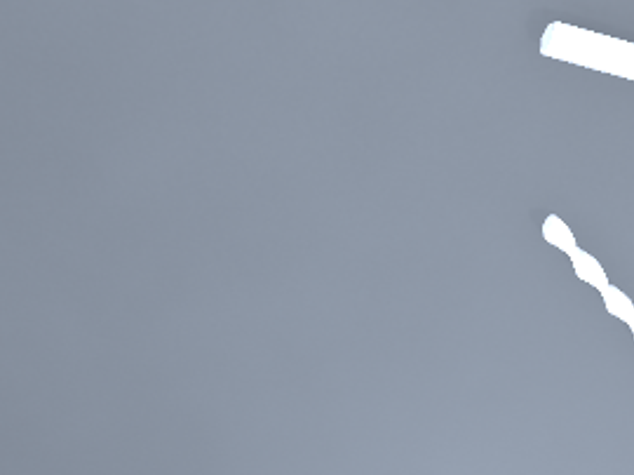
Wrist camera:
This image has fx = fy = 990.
the spot at pixel (172,259) camera depth - 15.2 cm.
viewer distance to the spot at pixel (73,356) - 16.3 cm.
closer to camera (the spot at pixel (285,62) vs the spot at pixel (156,419)) - The spot at pixel (285,62).
the spot at pixel (341,109) distance from lens - 13.7 cm.
straight-line distance the spot at pixel (569,83) to the spot at pixel (419,201) - 2.6 cm.
